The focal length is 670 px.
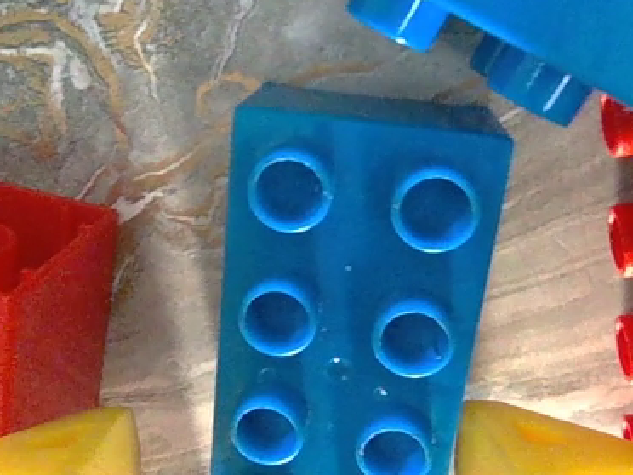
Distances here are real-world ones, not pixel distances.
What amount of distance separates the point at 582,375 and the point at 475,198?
4.3cm

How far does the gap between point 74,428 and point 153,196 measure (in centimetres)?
3.6

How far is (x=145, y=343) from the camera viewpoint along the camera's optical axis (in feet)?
0.363

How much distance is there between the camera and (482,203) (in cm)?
7.9

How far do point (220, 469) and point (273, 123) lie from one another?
0.052 m

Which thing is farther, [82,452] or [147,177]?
[147,177]

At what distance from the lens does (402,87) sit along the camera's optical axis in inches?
3.59

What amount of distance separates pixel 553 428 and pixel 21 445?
63mm

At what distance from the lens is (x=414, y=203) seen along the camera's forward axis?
0.080 m

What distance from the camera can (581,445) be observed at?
0.077m

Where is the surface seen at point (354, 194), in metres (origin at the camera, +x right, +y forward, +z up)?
(0.005, 0.080, 0.005)

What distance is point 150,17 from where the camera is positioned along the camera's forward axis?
0.300 feet

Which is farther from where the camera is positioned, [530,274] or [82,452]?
[530,274]

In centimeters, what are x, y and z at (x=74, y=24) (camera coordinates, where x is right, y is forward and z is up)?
(-3.5, 9.3, 3.1)

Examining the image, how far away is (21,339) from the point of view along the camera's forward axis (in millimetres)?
83

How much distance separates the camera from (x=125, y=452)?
0.088 meters

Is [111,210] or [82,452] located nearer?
[82,452]

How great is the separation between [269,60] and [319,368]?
0.043m

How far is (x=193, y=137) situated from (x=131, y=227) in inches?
0.72

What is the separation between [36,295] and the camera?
0.084 meters

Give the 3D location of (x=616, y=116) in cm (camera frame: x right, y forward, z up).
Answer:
(3.5, 7.9, 1.4)
